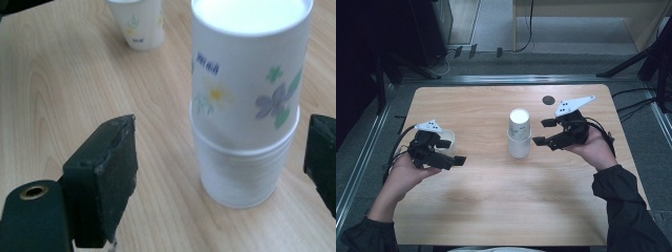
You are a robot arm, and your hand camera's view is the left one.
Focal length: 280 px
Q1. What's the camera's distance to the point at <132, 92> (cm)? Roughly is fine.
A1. 35 cm

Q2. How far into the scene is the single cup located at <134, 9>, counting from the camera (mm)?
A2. 323 mm

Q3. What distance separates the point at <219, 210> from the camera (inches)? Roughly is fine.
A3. 10 in

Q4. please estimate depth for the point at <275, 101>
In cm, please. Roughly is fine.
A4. 14 cm

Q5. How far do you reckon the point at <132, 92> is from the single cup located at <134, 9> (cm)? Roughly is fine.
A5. 10 cm

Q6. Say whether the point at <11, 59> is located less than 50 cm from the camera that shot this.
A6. yes

